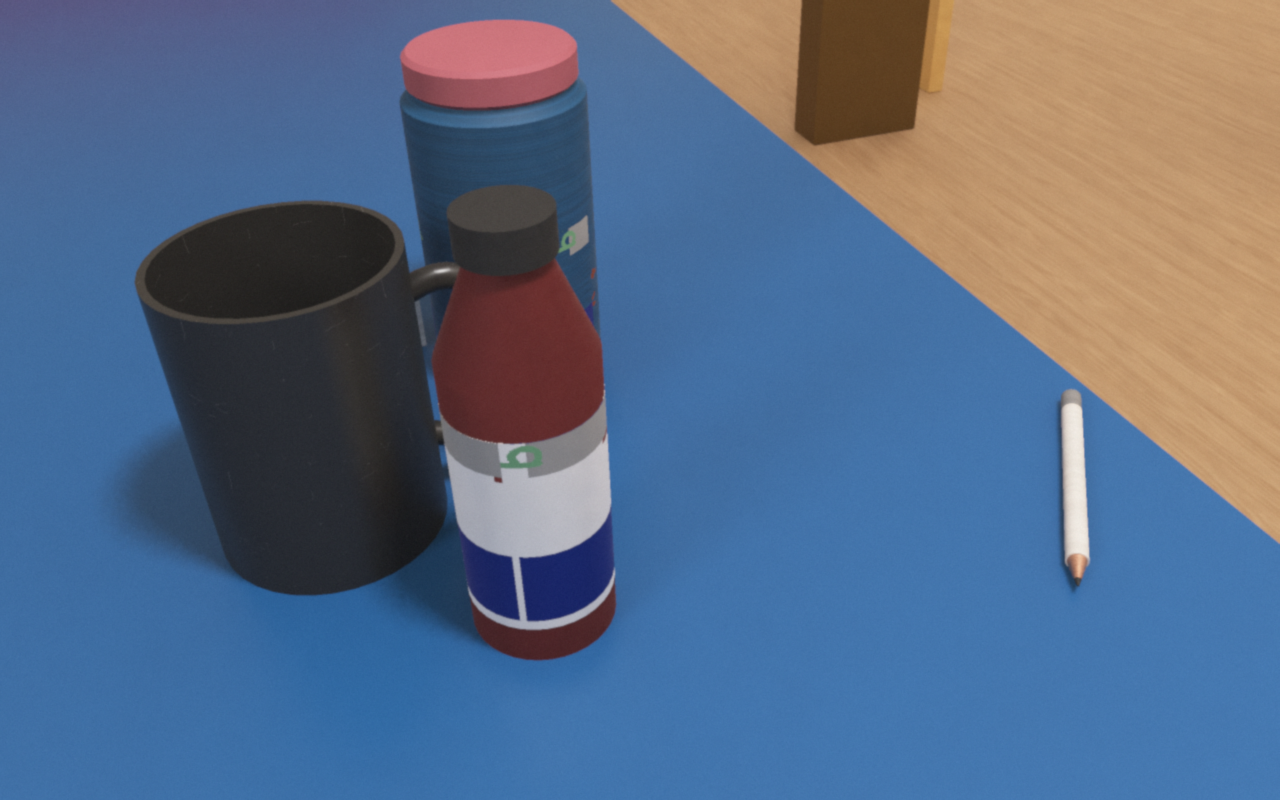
**Question:** how far the pen at (1074, 485) from the bottle at (525, 430)
**Answer:** 9.0 in

**Question:** What distance is the bottle at (525, 430) from the camera at?
**Answer:** 12.3 in

**Question:** how far away is the spot at pixel (953, 153) from the spot at pixel (193, 367)
**Answer:** 90.6 in

**Question:** Which one is more in the foreground, the pen at (1074, 485) or the mug at (302, 389)?
**Answer:** the mug

